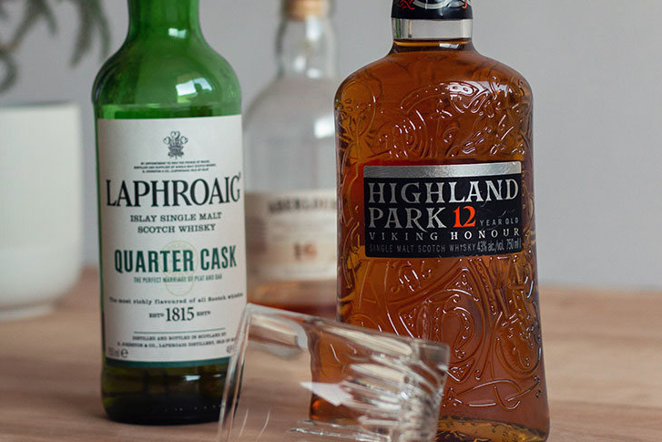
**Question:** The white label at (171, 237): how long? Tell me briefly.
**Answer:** Measured along its longest side, the white label at (171, 237) is about 12.4 centimetres.

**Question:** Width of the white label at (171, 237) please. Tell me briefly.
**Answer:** For the white label at (171, 237), the width is 7.2 centimetres.

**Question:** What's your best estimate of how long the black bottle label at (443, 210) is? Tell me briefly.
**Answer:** The estimate for the length of the black bottle label at (443, 210) is 7.3 centimetres.

